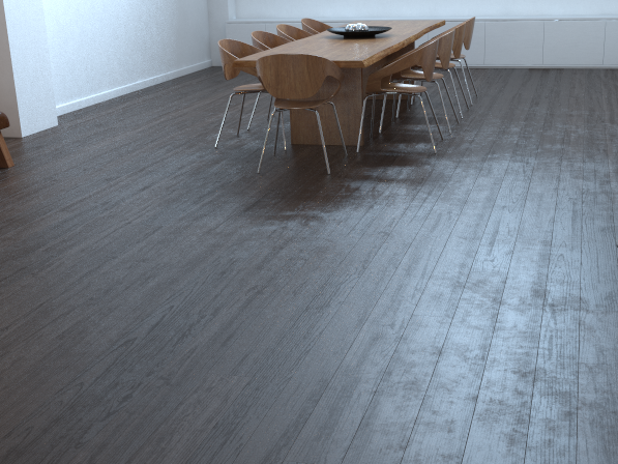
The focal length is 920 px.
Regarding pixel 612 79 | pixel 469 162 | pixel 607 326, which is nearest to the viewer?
pixel 607 326

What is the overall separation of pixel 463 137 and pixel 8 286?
14.0 feet

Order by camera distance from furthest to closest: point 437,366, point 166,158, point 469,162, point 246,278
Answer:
point 166,158, point 469,162, point 246,278, point 437,366

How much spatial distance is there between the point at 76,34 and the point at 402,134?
3847mm

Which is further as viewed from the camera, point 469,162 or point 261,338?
point 469,162

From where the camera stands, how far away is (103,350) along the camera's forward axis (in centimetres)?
367

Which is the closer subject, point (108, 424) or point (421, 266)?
point (108, 424)

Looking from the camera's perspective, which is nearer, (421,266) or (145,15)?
(421,266)

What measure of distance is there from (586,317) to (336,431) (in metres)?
1.38

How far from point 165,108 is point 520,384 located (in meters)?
6.95

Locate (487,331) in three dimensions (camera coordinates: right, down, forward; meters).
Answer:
(0.72, 0.41, 3.69)

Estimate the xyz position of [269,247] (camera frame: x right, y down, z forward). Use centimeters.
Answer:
(-21, 8, 490)

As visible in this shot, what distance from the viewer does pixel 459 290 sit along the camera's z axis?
13.6 ft

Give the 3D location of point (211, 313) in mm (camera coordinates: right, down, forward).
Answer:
(-423, 355, 4009)

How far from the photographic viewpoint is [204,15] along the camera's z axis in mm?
12753

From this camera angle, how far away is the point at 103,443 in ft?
9.70

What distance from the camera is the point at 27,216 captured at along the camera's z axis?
223 inches

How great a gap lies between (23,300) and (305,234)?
157 cm

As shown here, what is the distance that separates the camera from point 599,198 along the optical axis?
5.59 metres

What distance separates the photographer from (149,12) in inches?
440

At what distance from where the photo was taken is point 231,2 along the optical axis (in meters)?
12.9

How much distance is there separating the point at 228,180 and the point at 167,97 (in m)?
4.15

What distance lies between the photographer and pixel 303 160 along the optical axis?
694 centimetres
